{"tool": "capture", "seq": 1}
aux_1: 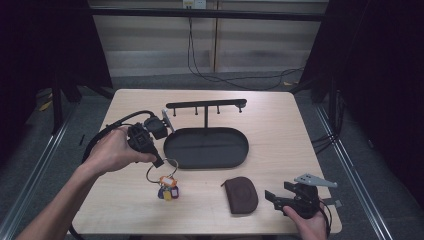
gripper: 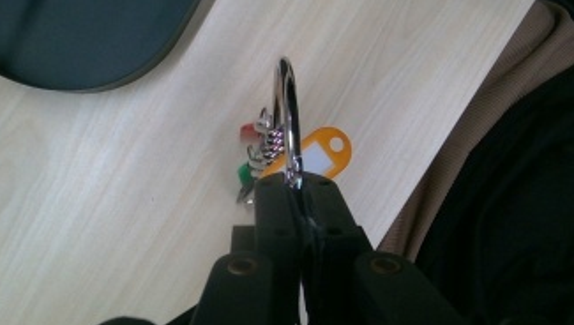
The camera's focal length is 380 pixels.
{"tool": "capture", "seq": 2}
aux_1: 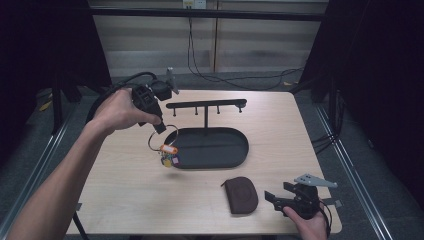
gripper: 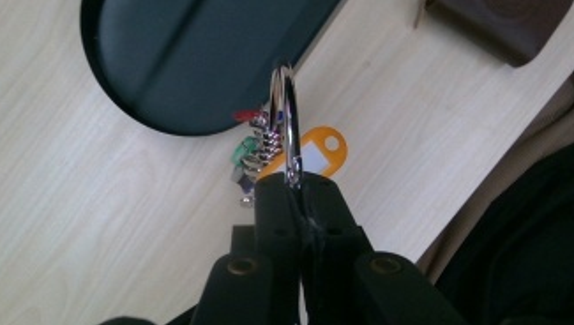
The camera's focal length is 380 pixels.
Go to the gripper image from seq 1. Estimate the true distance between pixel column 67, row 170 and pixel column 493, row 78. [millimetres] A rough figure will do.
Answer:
roughly 354 millimeters
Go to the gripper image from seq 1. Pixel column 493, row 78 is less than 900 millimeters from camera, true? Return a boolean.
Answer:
true
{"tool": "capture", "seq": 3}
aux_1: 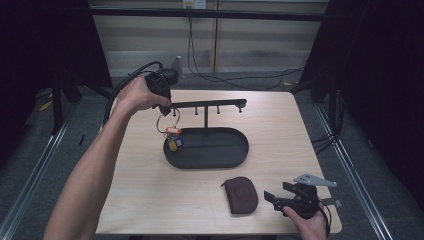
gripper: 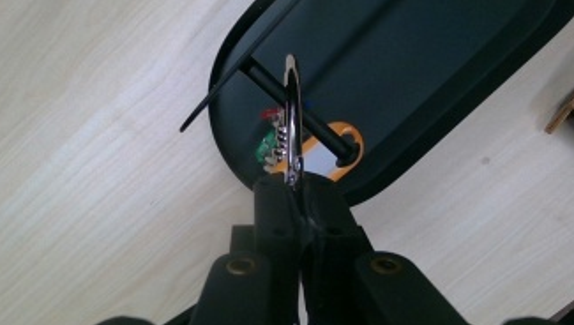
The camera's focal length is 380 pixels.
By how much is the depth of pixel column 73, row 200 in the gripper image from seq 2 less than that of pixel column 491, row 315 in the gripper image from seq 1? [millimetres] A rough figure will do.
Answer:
45 millimeters
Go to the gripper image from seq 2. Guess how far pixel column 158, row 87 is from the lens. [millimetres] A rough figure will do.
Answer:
roughly 299 millimeters
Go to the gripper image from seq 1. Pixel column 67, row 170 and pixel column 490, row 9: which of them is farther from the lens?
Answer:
pixel column 490, row 9
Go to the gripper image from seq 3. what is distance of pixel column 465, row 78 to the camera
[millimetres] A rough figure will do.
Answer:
roughly 296 millimeters
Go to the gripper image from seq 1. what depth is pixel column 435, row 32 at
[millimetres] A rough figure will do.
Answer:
roughly 287 millimeters
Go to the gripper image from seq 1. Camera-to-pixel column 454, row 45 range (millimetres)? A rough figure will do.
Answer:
roughly 292 millimeters
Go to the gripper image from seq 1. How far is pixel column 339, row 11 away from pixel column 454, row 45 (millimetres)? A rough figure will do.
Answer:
roughly 90 millimeters
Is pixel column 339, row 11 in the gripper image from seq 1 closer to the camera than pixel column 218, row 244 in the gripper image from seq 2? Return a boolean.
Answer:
true
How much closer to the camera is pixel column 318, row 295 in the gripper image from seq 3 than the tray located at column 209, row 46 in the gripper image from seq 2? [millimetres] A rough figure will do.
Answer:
222 millimeters
